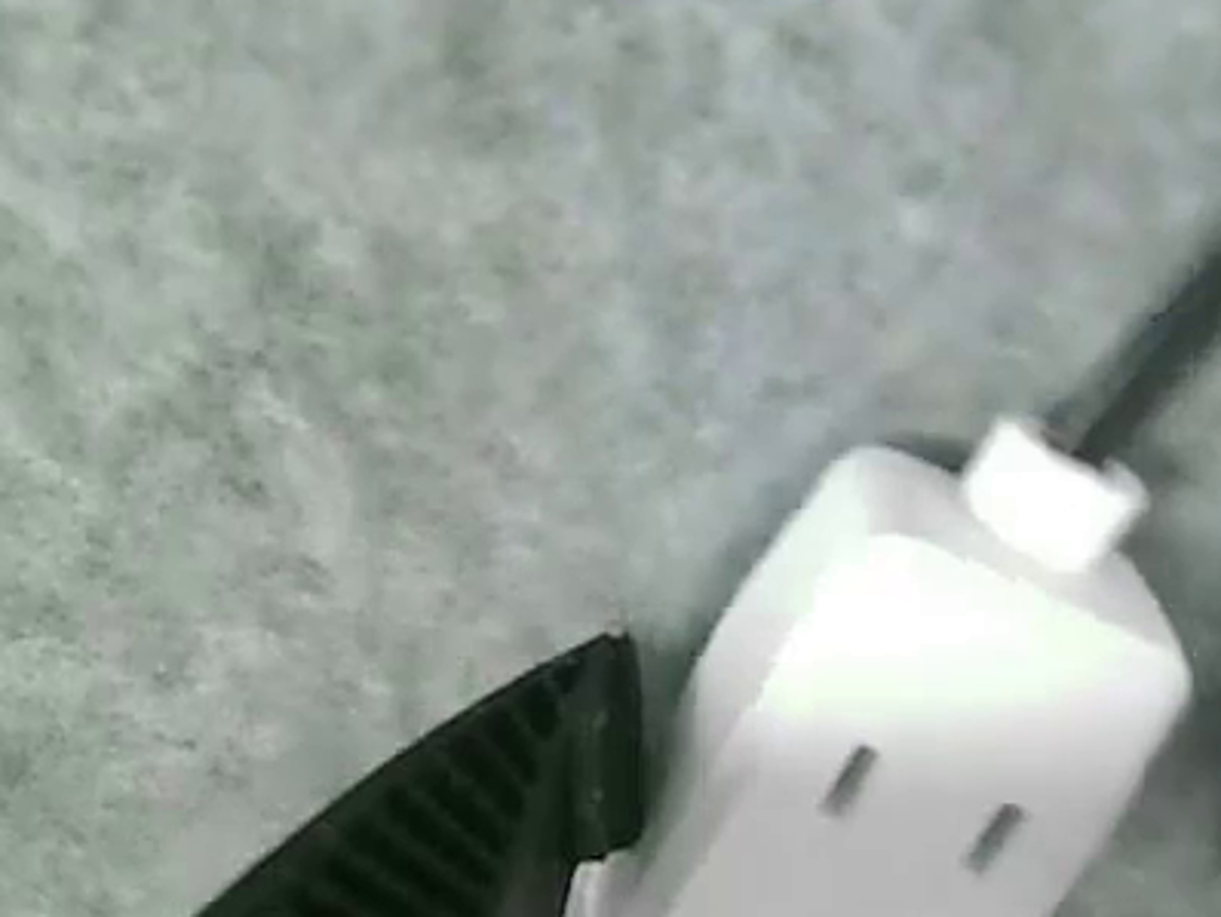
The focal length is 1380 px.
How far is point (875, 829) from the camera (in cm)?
9.7
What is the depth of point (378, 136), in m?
0.102
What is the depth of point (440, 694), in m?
0.128
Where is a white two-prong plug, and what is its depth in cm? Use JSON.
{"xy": [937, 691], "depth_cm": 9.3}
